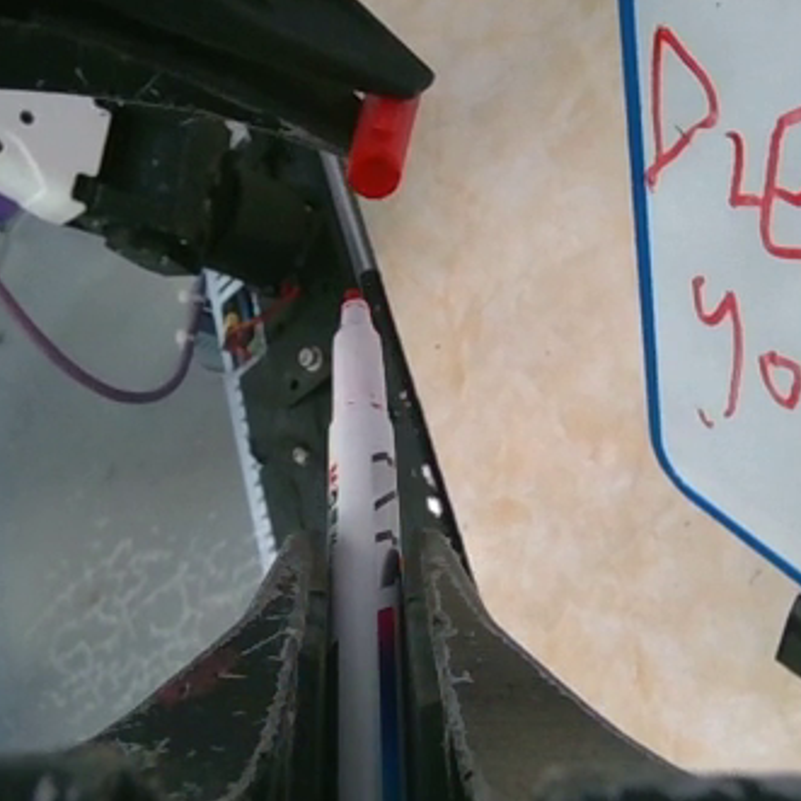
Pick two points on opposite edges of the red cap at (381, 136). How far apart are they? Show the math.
Physical size ≈ 2.0 cm
Edges: (367, 198), (390, 101)
Apparent size = √((390 - 367)² + (198 - 101)²) = 100 px
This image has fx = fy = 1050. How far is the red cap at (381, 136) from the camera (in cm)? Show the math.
Distance = focal length · physical size / apparent size = 1050 · 2.0 / 100 = 21.0 cm
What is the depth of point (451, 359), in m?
0.526
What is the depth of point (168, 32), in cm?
19.0
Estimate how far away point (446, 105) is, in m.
0.566
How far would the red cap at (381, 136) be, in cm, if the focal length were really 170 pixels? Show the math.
Distance = focal length · physical size / apparent size = 170 · 2.0 / 100 = 3.4 cm
